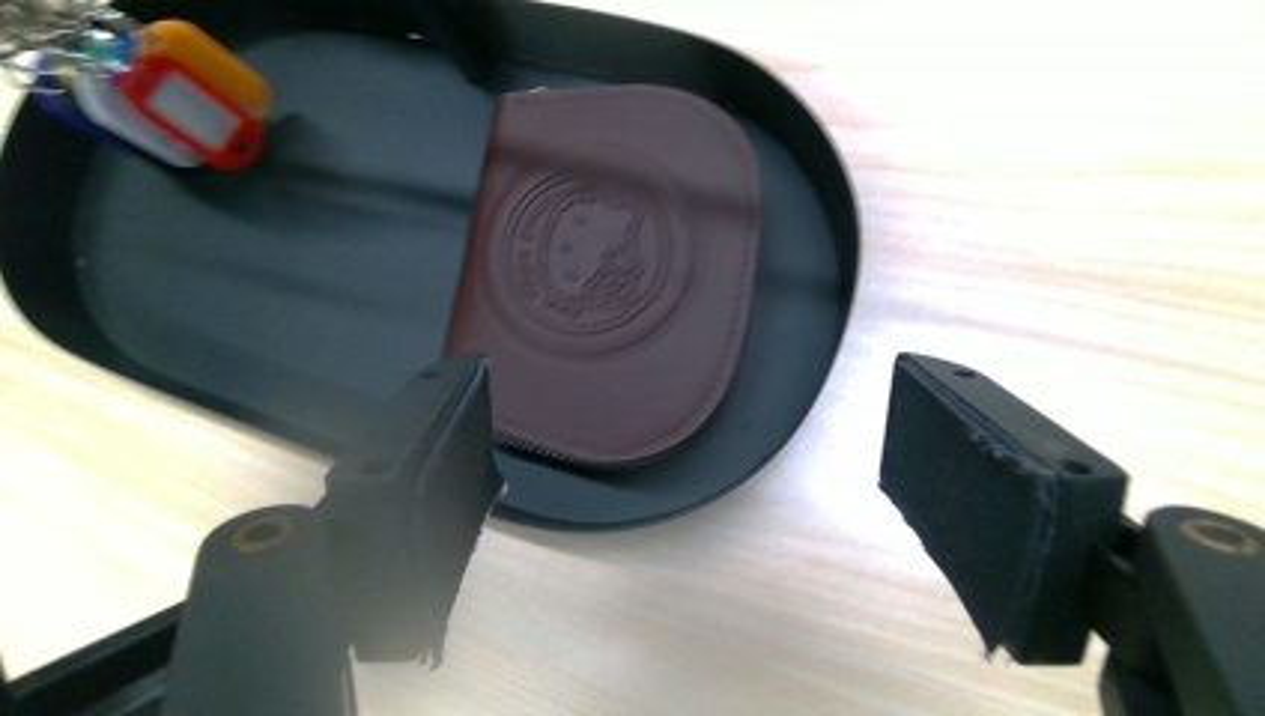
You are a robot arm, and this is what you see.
**Where is the brown leather pouch located with respect to the camera? Answer as x, y, z in inches, with axes x forward, y left, z up.**
(7.9, 0.2, 1.1)

